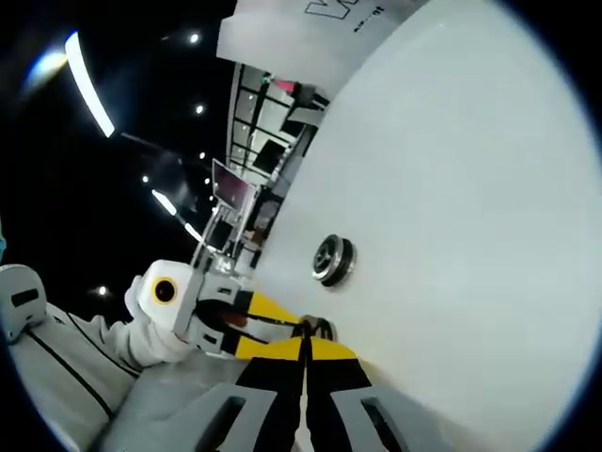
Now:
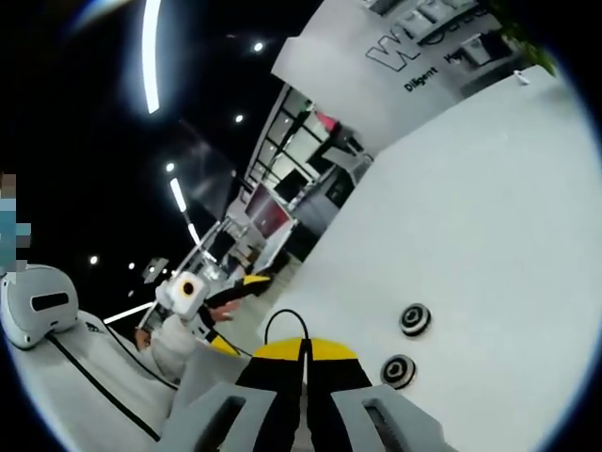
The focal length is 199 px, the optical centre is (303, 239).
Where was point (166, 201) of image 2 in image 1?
[155, 208]
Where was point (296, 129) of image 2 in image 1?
[262, 102]
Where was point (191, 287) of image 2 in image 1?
moved
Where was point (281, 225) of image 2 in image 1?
[247, 196]
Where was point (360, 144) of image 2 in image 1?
[325, 97]
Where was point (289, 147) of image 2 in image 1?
[261, 121]
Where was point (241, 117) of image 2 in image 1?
[201, 107]
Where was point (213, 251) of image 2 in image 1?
[213, 243]
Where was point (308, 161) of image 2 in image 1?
[281, 129]
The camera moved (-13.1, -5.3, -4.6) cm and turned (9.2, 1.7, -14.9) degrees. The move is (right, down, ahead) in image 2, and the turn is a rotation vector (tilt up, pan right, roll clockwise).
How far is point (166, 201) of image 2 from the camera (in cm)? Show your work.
Same point in image 1: (155, 208)
Lens distortion: too large to triangulate
Depth by eye ≈ 311.7 cm
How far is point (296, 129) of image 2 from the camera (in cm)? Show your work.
Same point in image 1: (262, 102)
Lens distortion: too large to triangulate
Depth by eye ≈ 333.6 cm
